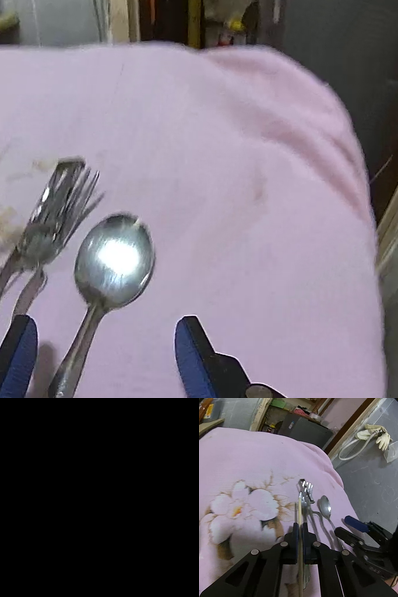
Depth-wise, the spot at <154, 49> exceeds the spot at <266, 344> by 218 mm.
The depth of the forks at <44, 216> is 172 mm.
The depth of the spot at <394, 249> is 855 mm.
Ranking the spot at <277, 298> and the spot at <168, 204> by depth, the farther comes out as the spot at <168, 204>.
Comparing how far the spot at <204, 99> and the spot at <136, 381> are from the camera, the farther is the spot at <204, 99>.
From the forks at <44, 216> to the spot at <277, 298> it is 121 mm.
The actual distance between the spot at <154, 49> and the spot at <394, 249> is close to 811 mm.
